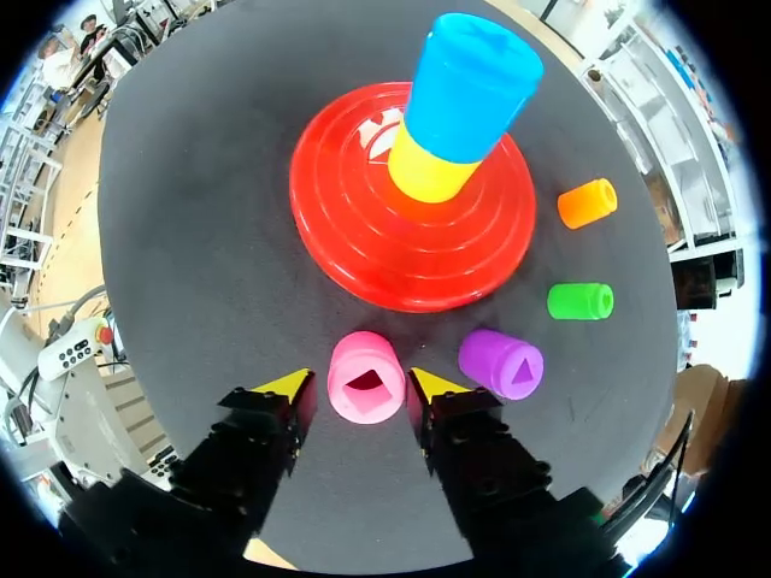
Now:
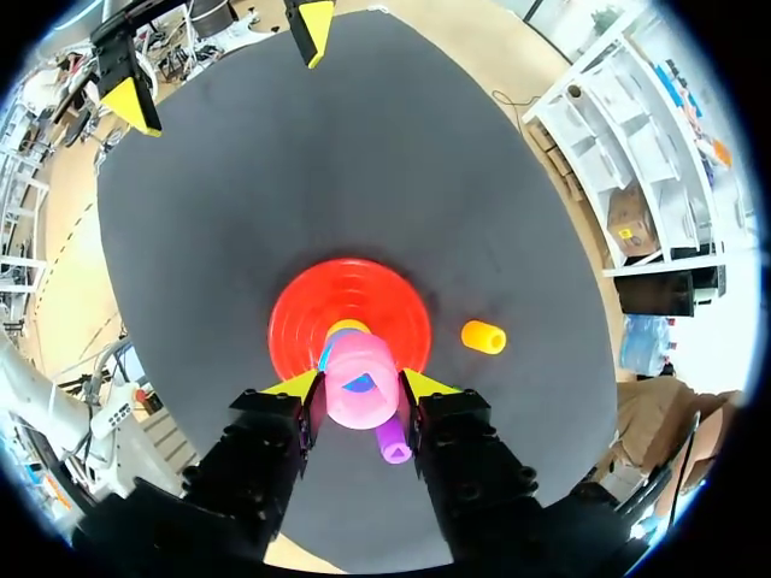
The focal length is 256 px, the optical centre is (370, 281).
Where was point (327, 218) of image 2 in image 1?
[383, 64]
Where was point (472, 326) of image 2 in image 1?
[571, 192]
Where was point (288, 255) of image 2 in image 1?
[333, 89]
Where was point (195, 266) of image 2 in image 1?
[206, 114]
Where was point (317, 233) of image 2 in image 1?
[372, 72]
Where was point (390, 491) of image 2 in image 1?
hidden
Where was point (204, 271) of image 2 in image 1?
[215, 116]
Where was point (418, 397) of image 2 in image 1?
on the gripper
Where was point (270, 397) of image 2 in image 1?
on the gripper
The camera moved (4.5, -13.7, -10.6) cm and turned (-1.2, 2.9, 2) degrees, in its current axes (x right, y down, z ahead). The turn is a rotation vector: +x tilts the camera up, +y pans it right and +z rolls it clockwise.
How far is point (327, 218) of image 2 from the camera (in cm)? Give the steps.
In image 1: (383, 64)
Lens distortion: too large to triangulate
Depth by eye ≈ 27.5 cm
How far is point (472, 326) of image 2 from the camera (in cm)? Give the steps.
In image 1: (571, 192)
Lens distortion: too large to triangulate
Depth by eye ≈ 27.0 cm
